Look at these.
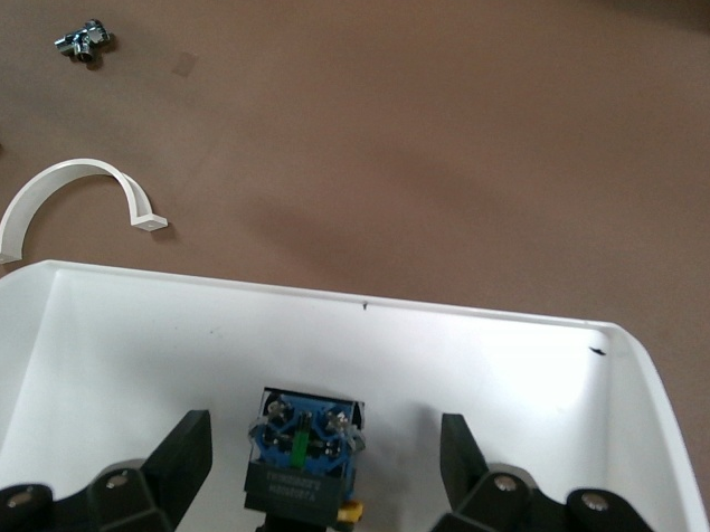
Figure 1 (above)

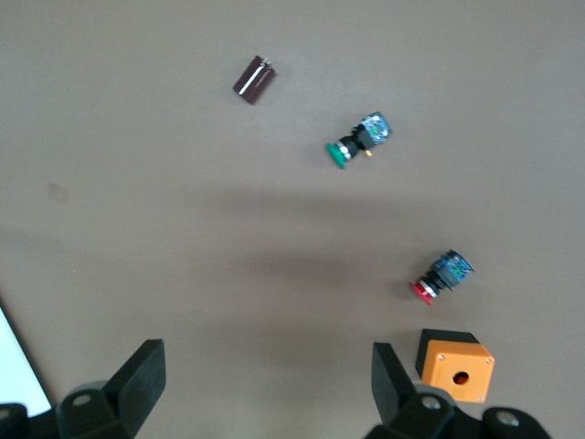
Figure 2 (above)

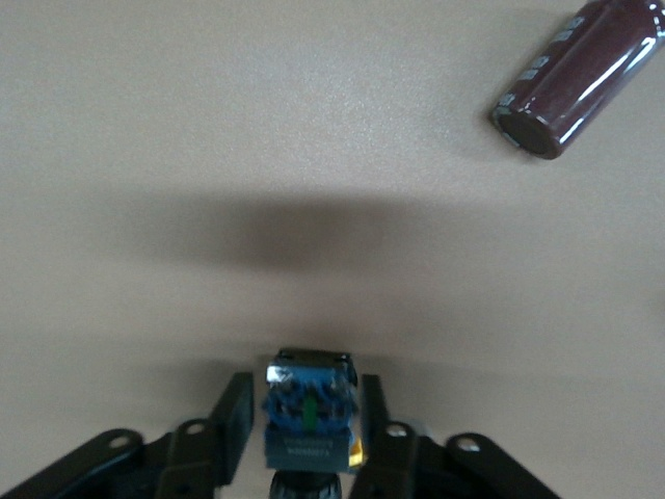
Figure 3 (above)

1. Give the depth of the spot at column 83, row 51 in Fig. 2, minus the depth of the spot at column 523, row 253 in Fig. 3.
28.6cm
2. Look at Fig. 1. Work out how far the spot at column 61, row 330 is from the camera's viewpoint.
20.5cm
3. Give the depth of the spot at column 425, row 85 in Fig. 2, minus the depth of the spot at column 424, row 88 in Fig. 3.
29.1cm
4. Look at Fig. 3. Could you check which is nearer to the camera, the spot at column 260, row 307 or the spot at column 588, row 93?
the spot at column 588, row 93
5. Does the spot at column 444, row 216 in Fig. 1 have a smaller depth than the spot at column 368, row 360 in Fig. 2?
yes
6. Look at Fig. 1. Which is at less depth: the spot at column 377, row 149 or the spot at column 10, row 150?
the spot at column 377, row 149
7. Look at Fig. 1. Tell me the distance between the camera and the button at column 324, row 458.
14.4cm
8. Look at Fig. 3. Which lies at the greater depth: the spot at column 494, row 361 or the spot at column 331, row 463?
the spot at column 494, row 361
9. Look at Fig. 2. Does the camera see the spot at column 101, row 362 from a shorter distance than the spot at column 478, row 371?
no
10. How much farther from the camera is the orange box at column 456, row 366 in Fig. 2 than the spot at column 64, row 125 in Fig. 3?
31.0cm
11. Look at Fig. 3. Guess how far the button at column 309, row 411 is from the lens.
15.1cm
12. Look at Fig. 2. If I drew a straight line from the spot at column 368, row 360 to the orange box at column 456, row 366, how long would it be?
12.6cm
